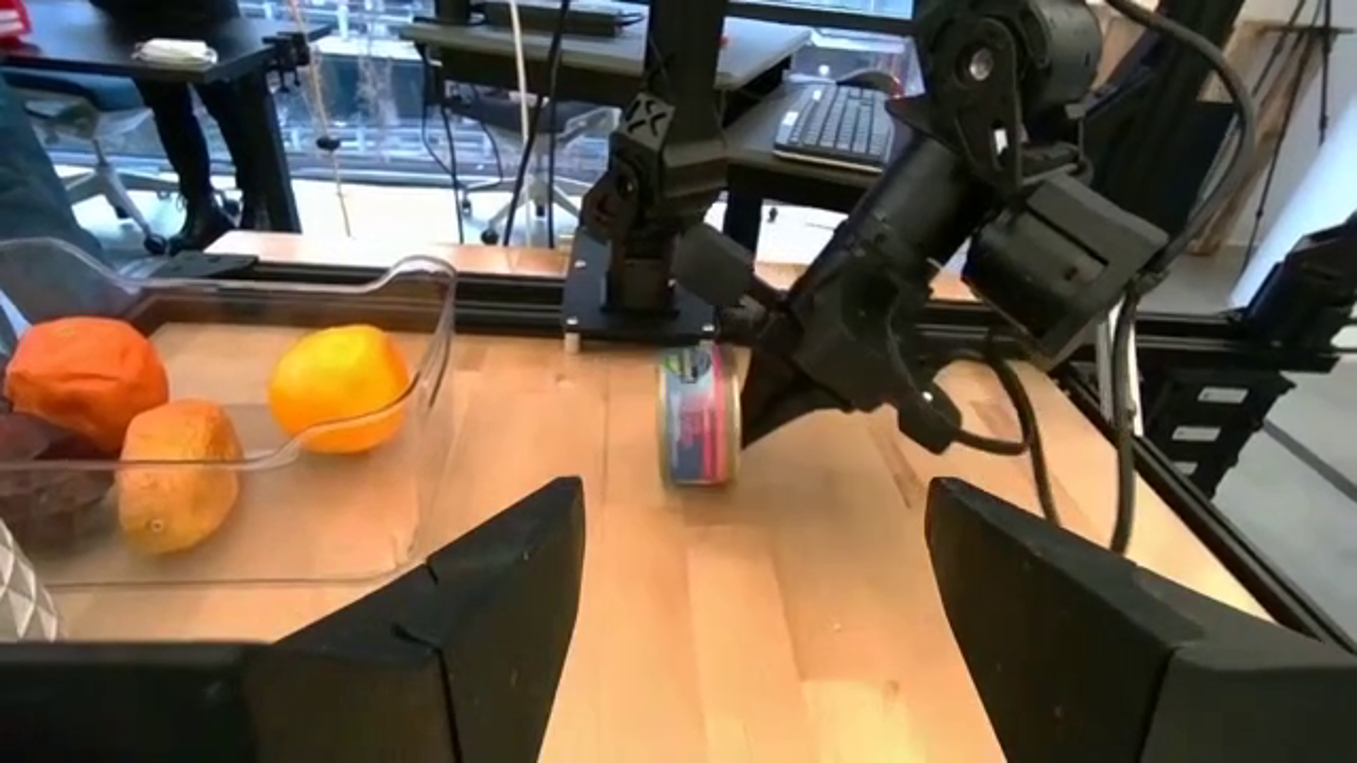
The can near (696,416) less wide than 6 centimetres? Yes.
